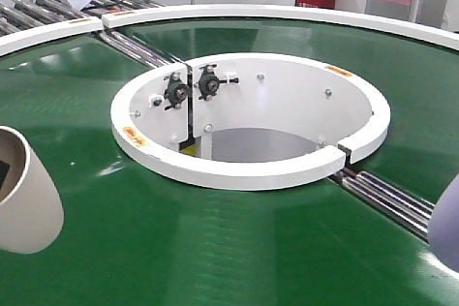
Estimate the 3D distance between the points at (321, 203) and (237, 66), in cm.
61.0
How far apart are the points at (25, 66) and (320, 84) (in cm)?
85.5
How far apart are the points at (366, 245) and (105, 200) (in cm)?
43.9
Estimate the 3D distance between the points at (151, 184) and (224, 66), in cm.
56.0
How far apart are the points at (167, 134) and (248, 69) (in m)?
0.297
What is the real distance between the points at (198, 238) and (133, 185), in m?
0.184
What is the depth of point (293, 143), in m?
2.448
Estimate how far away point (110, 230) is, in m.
0.769
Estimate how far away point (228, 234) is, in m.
0.758
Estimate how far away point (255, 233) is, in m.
0.761
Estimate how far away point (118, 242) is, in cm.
74.7
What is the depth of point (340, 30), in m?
1.765
